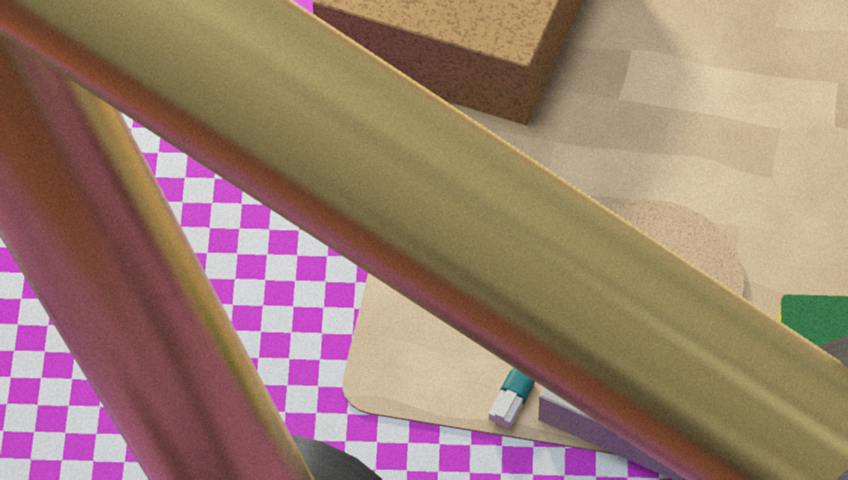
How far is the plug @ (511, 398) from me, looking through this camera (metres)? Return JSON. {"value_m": 1.45}
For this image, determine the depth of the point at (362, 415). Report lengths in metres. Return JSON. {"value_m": 1.46}
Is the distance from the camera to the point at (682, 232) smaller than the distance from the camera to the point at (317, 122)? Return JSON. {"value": false}
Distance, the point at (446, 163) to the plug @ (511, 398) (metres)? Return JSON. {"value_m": 0.55}
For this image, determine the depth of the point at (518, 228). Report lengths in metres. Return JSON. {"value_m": 0.91}
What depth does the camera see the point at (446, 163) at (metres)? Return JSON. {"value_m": 0.91}
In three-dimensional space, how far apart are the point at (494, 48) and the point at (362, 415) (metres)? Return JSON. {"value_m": 0.20}
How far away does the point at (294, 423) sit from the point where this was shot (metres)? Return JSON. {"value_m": 1.46}
